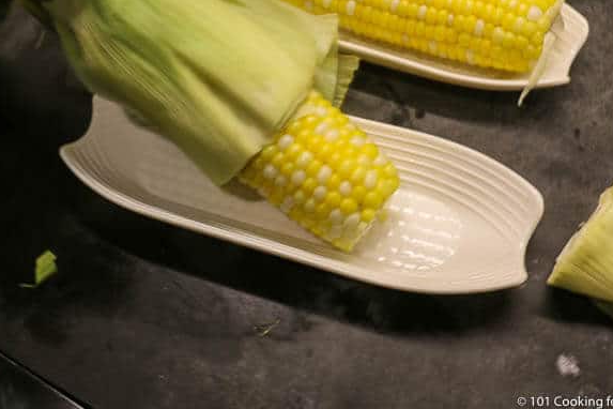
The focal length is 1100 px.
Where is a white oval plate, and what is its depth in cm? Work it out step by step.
Location: (399, 252)
Opposite edges: (65, 162), (527, 235)
Size in pixels = sqrt((527 - 65)**2 + (235 - 162)**2) = 468 px
Real size ~ 22.6 cm
Depth = focal length * real size / size in pixels = 1100 * 22.6 / 468 = 53.1 cm
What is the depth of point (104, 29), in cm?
50.3
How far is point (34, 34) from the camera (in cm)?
63.0
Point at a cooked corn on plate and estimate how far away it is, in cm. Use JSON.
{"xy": [219, 79], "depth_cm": 49.7}
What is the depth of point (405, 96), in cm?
58.1
